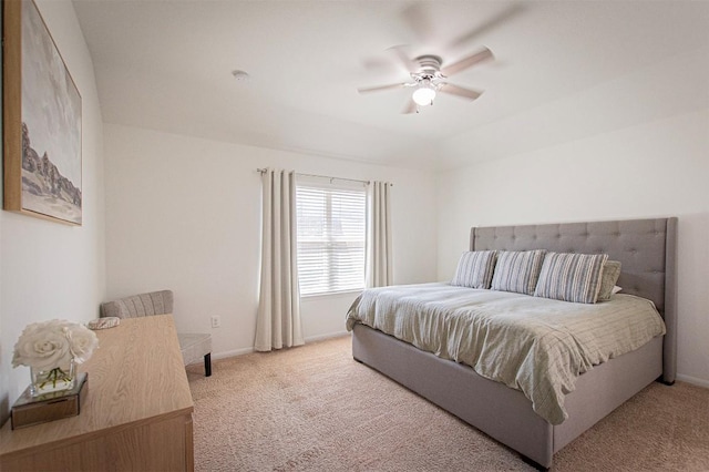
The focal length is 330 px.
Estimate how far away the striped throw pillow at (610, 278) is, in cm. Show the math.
Edges: (613, 260), (604, 301)
Physical span ≈ 35.7 cm
Span in the image = √((613 − 604)² + (301 − 260)²) = 42 px
Distance from the camera = focal length × physical span / span in the image = 330 × 35.7 / 42 = 280.5 cm
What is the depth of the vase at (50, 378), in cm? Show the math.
Edges: (31, 384), (76, 374)
Physical span ≈ 13.6 cm
Span in the image = √((76 − 31)² + (384 − 374)²) = 46 px
Distance from the camera = focal length × physical span / span in the image = 330 × 13.6 / 46 = 97.6 cm
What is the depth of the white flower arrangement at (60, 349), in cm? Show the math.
Edges: (12, 355), (99, 340)
Physical span ≈ 24.7 cm
Span in the image = √((99 − 12)² + (355 − 340)²) = 88 px
Distance from the camera = focal length × physical span / span in the image = 330 × 24.7 / 88 = 92.6 cm
